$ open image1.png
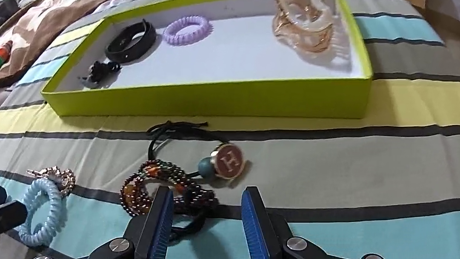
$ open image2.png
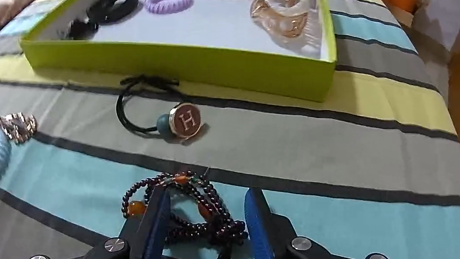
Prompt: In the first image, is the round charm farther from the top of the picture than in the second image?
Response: yes

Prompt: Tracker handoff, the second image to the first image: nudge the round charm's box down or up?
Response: down

